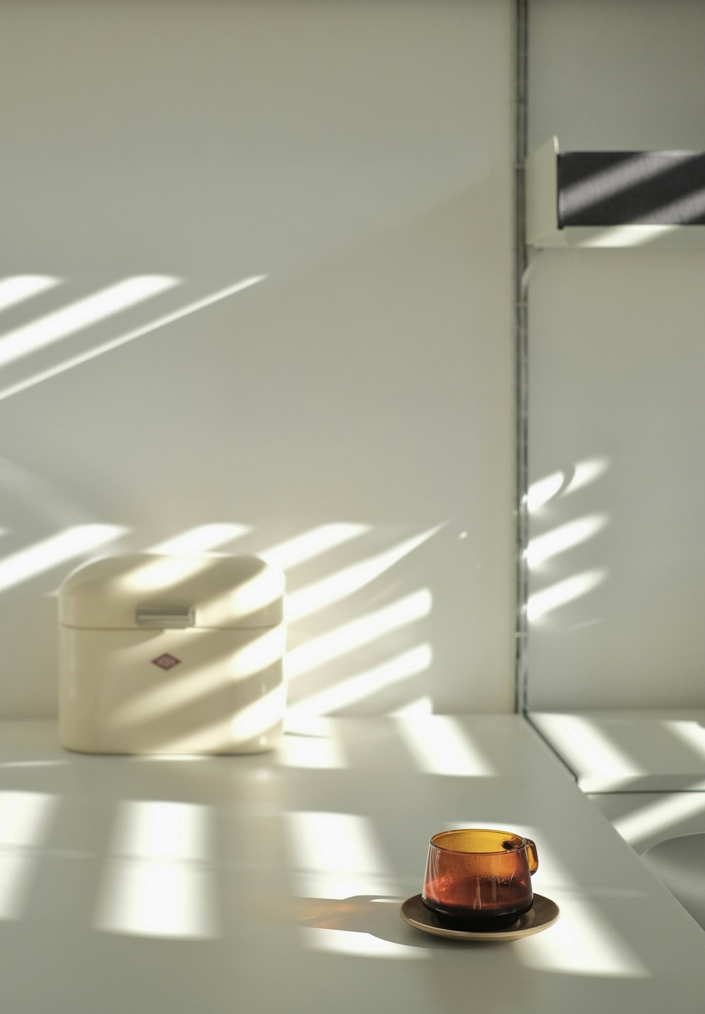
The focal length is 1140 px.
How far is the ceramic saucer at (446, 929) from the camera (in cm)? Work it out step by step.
Opposite edges: (400, 917), (559, 917)
Real span ≈ 15.7 cm
Apparent span = 559 - 400 = 159 px
Depth = focal length * real span / apparent span = 1140 * 15.7 / 159 = 112.6 cm
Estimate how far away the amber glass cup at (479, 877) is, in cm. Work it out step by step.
Opposite edges: (425, 870), (536, 869)
Real span ≈ 10.9 cm
Apparent span = sqrt((536 - 425)^2 + (870 - 869)^2) = 111 px
Depth = focal length * real span / apparent span = 1140 * 10.9 / 111 = 111.9 cm
